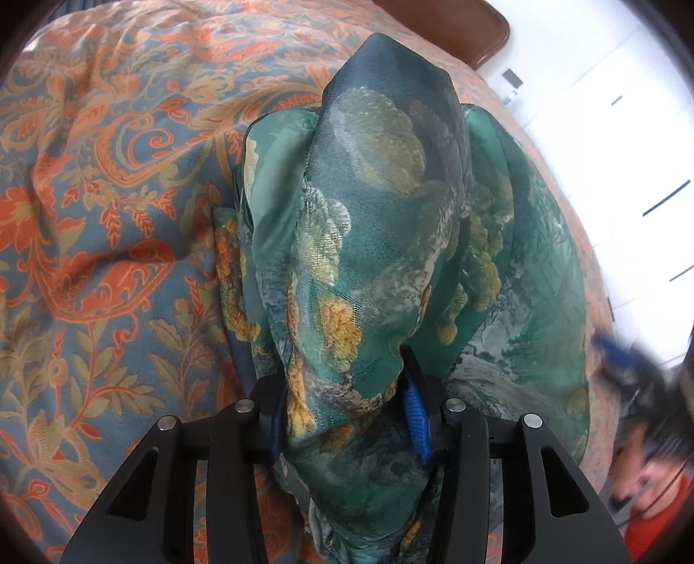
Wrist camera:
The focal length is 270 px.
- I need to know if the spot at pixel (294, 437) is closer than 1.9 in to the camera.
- No.
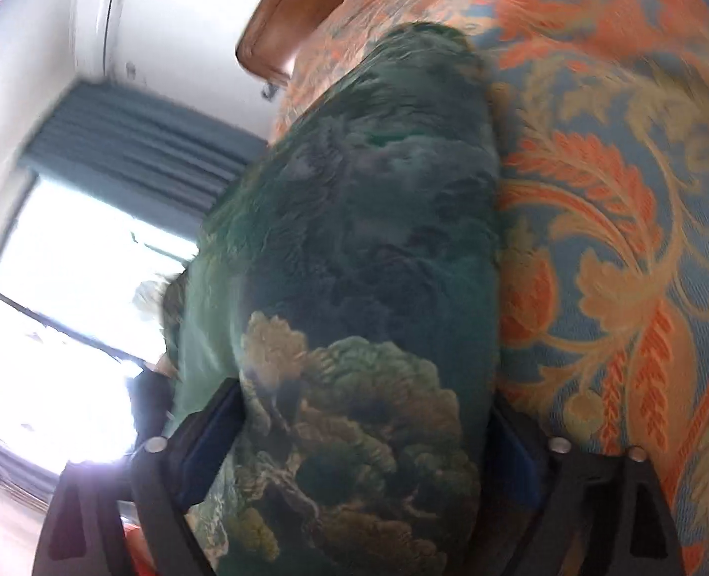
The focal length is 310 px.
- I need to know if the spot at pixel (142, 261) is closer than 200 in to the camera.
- Yes.
